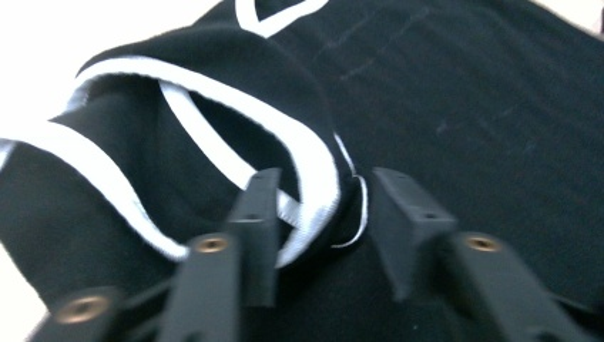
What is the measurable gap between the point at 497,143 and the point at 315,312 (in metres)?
0.13

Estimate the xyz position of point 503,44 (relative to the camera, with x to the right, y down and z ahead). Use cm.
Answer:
(13.4, -8.4, 20.4)

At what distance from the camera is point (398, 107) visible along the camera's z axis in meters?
0.17

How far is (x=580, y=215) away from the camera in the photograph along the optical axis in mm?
150

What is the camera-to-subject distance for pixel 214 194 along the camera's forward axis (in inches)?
4.58

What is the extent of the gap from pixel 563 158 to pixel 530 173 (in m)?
0.02

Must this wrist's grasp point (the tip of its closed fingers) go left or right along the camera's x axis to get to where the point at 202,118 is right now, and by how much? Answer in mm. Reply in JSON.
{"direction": "left", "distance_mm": 51}

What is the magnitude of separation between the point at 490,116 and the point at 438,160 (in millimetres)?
47

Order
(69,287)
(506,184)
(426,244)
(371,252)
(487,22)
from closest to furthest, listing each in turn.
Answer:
(426,244), (69,287), (371,252), (506,184), (487,22)

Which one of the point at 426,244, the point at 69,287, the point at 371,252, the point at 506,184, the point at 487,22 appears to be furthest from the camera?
the point at 487,22

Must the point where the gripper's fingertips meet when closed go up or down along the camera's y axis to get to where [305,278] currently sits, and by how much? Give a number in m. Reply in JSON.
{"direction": "down", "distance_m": 0.033}

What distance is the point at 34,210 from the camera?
3.74 inches

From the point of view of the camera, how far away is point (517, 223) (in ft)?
0.48

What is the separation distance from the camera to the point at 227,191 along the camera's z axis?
0.12m

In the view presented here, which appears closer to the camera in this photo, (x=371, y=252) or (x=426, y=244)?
(x=426, y=244)

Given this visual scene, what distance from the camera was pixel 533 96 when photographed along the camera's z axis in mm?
186

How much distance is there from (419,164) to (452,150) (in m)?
0.02

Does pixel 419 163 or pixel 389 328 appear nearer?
pixel 389 328

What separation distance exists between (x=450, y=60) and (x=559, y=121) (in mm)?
71

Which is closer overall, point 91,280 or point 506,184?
point 91,280

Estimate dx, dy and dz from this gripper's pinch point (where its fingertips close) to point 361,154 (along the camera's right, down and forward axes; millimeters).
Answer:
(21, -16, 49)

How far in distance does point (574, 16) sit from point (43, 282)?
1.166 ft

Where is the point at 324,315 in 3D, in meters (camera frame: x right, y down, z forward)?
(0.009, 0.057, 0.122)

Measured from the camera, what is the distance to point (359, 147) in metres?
0.16

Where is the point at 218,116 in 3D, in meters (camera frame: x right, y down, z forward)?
(-0.035, -0.023, 0.129)

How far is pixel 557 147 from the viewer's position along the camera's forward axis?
169 mm

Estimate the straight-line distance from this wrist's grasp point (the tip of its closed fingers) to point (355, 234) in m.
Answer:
0.02
